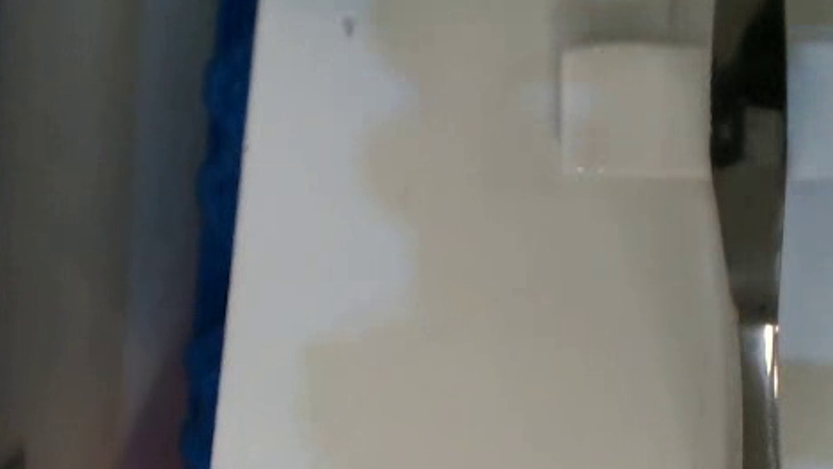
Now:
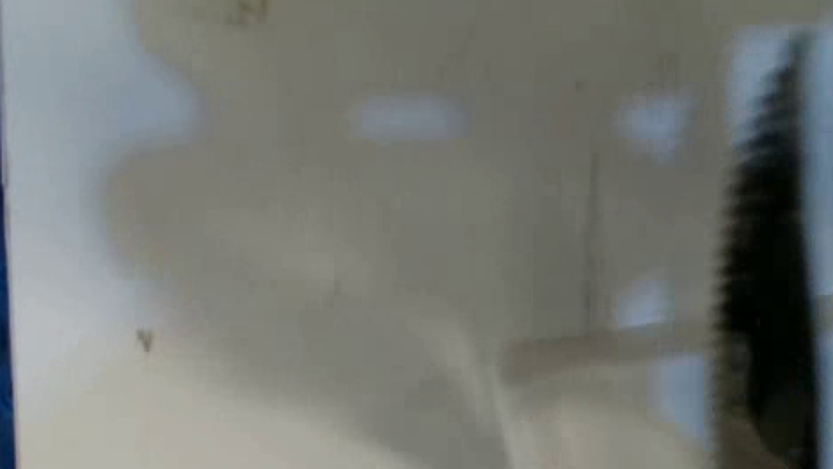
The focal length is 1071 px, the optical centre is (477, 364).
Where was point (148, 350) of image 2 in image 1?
[350, 36]
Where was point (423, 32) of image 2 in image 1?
out of view
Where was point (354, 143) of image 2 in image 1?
out of view
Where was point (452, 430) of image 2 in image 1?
[556, 114]
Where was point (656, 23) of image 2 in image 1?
out of view
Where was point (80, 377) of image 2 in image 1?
[297, 55]
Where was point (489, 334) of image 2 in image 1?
[592, 36]
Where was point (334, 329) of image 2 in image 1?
[480, 26]
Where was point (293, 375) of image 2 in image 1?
[446, 63]
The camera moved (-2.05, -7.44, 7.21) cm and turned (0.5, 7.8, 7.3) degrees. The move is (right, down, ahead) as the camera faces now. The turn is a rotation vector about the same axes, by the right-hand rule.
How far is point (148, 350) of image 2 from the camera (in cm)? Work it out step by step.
Same point in image 1: (350, 36)
Lens distortion: small
Corrected for the turn = (350, 36) rotated by (-0.5, -7.8, -7.3) degrees = (158, 66)
Shift in y = 66 - 350 = -284 px
Pixels from centre = 66 - 364 = -298 px
Depth = (focal length × move down - pixels from centre × move ahead) / shift = (1071 × (-7.44) - (-298) × 7.21) / (-284) = (-7968.24 - (-2148.58)) / (-284) = -5819.66 / (-284) = 20.5 cm
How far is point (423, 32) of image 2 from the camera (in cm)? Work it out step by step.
Same point in image 1: out of view, so can't triangulate
Depth ≈ 17.9 cm
